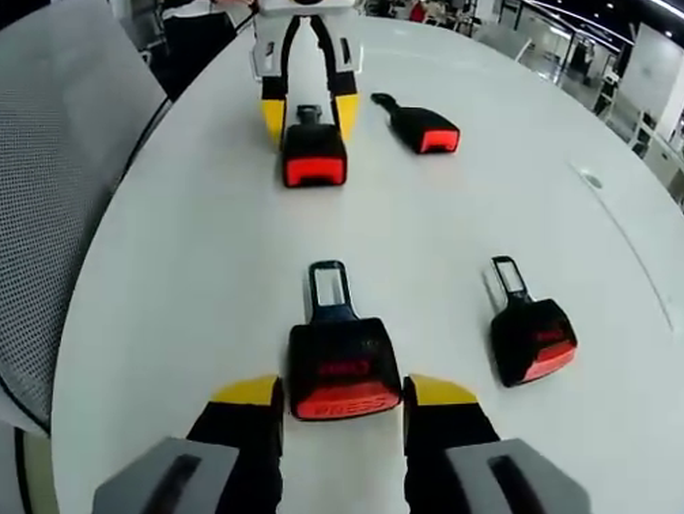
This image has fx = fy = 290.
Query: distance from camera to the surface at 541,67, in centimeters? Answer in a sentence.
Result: The depth is 321.8 cm.
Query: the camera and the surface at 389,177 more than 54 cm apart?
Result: no
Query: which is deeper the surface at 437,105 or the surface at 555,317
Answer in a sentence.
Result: The surface at 437,105 is further away.
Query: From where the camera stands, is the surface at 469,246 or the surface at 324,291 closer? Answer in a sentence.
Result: That's the surface at 324,291.
